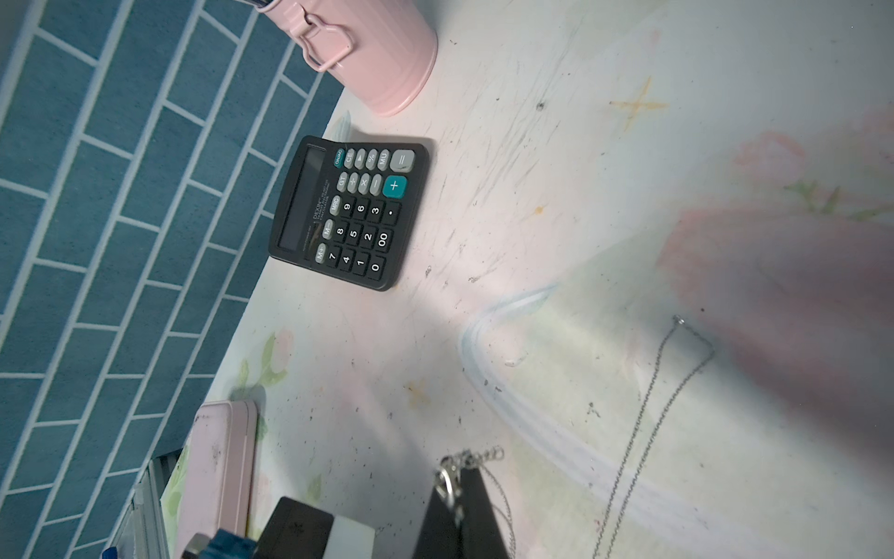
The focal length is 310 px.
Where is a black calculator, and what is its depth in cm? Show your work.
Pixel: (352, 189)
Endpoints: (327, 275), (366, 142)
Span in pixels = sqrt((366 - 327)^2 + (275 - 142)^2) = 139 px
True span ≈ 11.7 cm
Distance = focal length * true span / span in pixels = 310 * 11.7 / 139 = 26.1 cm
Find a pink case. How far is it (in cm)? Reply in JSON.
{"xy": [370, 41], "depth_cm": 24.3}
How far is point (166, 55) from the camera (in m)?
0.309
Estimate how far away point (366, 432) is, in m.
0.247
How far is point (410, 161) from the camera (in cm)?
25.7
